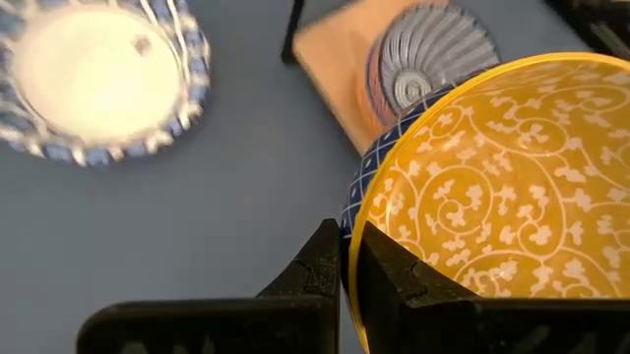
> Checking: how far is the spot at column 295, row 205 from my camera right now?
34.0 centimeters.
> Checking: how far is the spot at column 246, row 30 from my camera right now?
34.0 centimeters.
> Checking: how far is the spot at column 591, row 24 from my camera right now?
47.9 centimeters.
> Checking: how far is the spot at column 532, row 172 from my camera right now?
13.3 centimeters.
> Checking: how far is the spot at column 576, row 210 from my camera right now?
13.0 centimeters.
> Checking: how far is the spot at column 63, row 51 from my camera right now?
28.1 centimeters.
